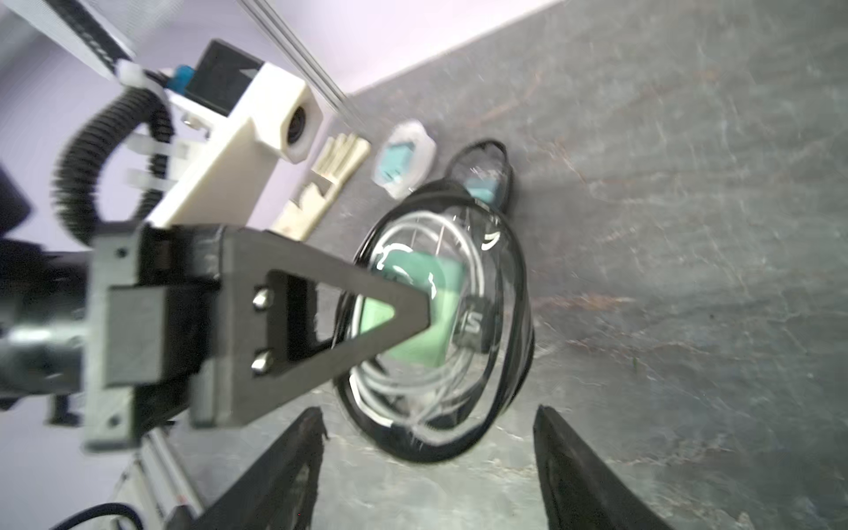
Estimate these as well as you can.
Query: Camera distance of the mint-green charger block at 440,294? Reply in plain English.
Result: The range from the camera to the mint-green charger block at 440,294 is 4.6 inches.
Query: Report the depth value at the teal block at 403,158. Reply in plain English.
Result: From the lens, the teal block at 403,158 is about 15.5 inches away.
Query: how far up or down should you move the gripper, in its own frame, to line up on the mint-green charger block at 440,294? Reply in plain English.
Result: The up/down move of the end effector in its own frame that lines it up with the mint-green charger block at 440,294 is 0.9 inches up.
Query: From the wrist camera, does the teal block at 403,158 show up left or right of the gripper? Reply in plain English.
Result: With respect to the fingers, the teal block at 403,158 is located on the left.
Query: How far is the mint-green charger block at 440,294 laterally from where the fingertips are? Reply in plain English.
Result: The TCP must translate sideways to align with the mint-green charger block at 440,294, by 0.2 inches to the right.
